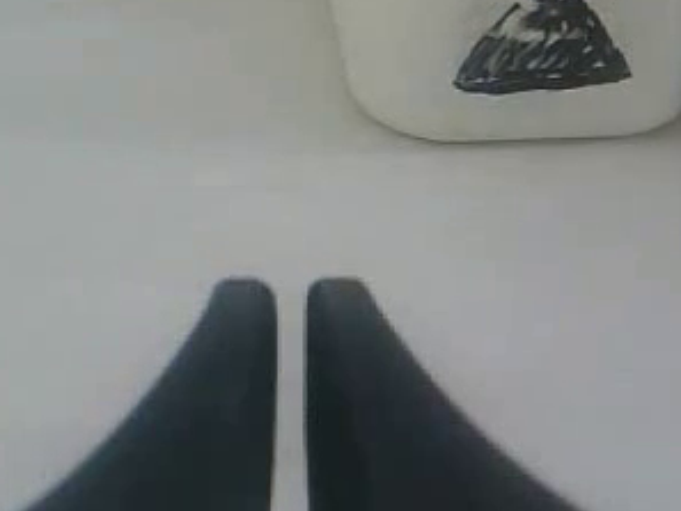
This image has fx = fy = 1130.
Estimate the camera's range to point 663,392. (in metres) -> 0.382
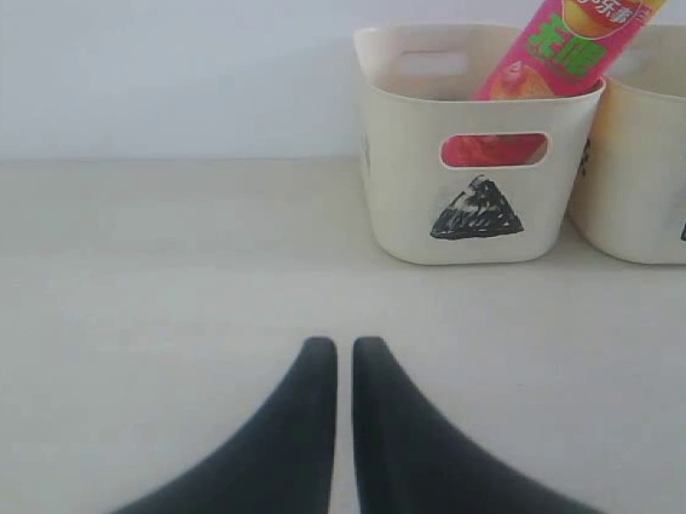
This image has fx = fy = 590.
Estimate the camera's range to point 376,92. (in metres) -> 0.428
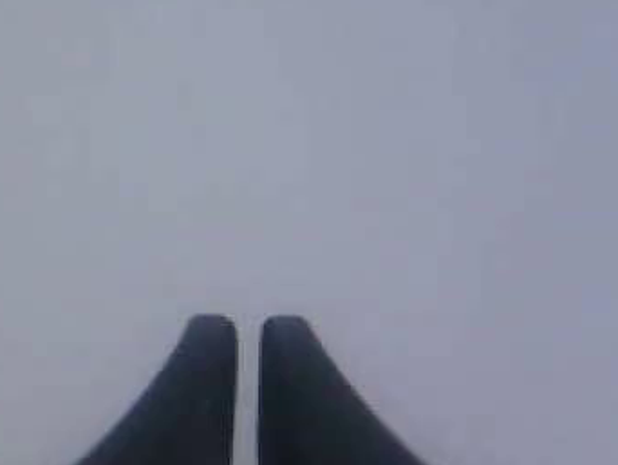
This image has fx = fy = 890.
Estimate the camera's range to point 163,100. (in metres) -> 0.519
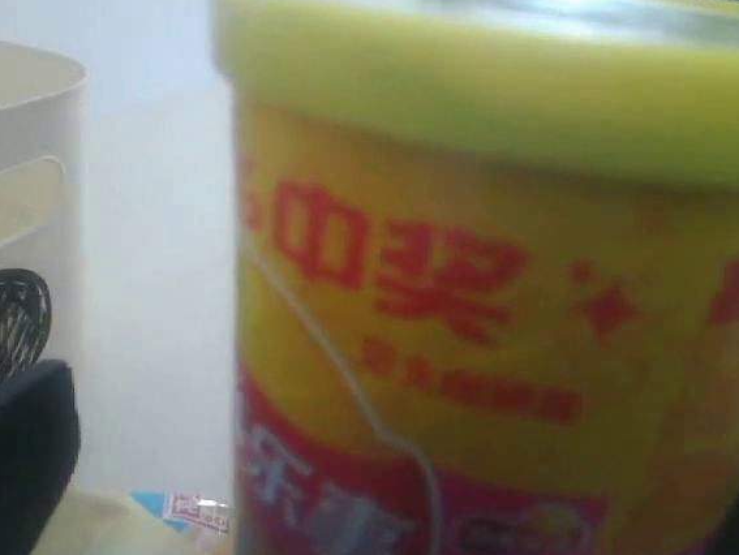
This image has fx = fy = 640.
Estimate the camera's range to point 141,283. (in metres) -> 0.384
